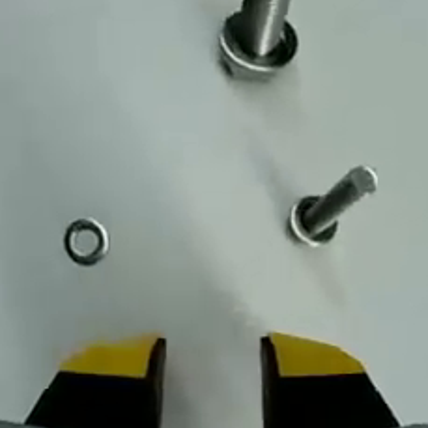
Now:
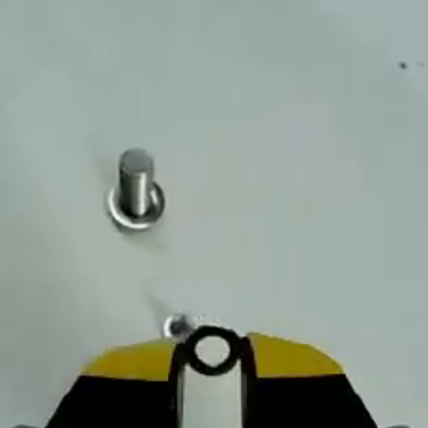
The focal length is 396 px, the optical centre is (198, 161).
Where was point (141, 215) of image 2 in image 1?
[262, 56]
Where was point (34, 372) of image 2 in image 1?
[84, 269]
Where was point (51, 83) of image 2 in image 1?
out of view
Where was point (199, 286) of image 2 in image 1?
[334, 162]
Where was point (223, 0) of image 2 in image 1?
out of view
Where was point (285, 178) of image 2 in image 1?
out of view
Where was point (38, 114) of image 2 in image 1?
out of view
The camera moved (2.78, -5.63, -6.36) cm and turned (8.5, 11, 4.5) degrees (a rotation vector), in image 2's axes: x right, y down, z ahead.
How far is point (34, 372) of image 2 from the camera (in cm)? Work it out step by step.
Match in image 1: (84, 269)
Lens distortion: too large to triangulate
Depth ≈ 19.7 cm
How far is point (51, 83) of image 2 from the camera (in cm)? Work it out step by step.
Match in image 1: out of view, so can't triangulate
Depth ≈ 30.5 cm
